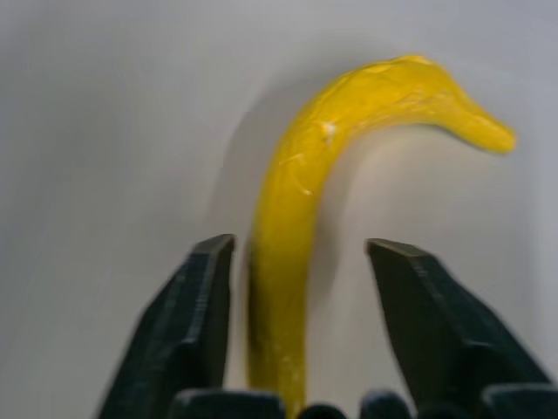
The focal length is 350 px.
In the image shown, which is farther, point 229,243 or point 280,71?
point 280,71

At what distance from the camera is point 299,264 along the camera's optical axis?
0.10 metres

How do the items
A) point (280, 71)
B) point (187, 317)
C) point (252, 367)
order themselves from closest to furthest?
point (187, 317) < point (252, 367) < point (280, 71)

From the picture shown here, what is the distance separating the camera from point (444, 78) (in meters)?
0.12

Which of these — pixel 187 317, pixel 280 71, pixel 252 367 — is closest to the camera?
pixel 187 317

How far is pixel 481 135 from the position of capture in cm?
13.5

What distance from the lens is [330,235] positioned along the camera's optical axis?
0.12 meters

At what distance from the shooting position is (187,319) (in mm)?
63

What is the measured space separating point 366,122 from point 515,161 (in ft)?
0.27

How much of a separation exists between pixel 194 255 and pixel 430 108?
0.304ft

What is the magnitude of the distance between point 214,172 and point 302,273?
5.5 cm

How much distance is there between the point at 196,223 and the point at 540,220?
13.5cm

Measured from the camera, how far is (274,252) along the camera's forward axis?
0.10 metres

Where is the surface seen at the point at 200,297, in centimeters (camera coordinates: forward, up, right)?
(6.7, -1.7, -1.5)

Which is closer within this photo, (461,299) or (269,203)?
(461,299)

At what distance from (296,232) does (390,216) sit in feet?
0.16

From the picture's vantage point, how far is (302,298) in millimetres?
98

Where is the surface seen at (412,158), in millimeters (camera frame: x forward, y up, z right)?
(139, 21, 56)

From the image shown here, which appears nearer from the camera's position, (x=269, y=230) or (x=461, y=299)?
(x=461, y=299)

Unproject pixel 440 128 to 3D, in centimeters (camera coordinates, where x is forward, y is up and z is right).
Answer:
(14.5, 3.4, 7.0)

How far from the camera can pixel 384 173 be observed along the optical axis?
13.5cm

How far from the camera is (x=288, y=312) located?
0.10 meters
